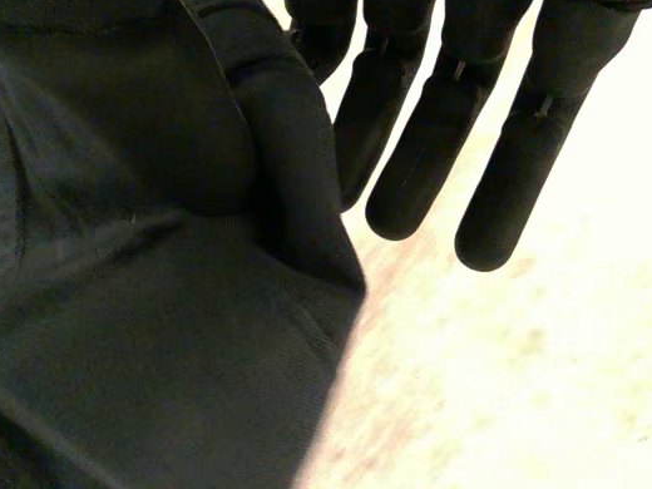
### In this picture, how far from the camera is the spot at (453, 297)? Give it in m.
0.580

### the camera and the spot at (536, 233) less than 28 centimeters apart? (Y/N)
N

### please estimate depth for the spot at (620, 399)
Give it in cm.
49.3

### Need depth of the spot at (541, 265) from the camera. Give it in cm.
55.1

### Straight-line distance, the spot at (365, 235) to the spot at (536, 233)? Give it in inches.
8.0

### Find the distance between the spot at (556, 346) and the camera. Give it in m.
0.527

